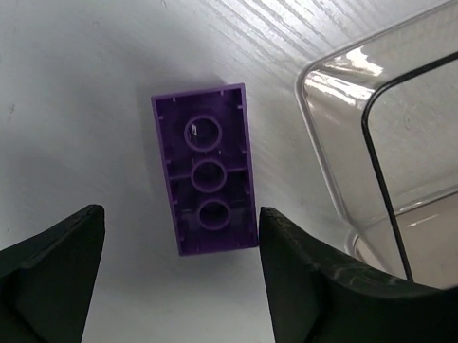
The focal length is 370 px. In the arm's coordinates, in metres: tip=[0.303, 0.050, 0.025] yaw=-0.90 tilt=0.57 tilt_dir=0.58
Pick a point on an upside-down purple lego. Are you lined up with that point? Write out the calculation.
Upside-down purple lego: at (205, 170)
Going straight down, the gripper lands at: (179, 215)
Gap right in the picture ≈ 0.010 m
Gap up in the picture ≈ 0.020 m
Picture right, in the arm's axes = (cos(yaw), sin(yaw)) = (cos(-0.90), sin(-0.90)) = (0.622, -0.783)
Picture up, in the arm's axes = (-sin(yaw), cos(yaw)) = (0.783, 0.622)
Move = gap right × picture right + gap up × picture up = 0.010 × (0.622, -0.783) + 0.020 × (0.783, 0.622) = (0.022, 0.005) m
Target = tip + move = (0.303, 0.050) + (0.022, 0.005) = (0.325, 0.055) m
Distance to move = √(0.022² + 0.005²) = 0.023 m
Lined up (within 0.02 m)? 0.023 ≥ 0.02, so no
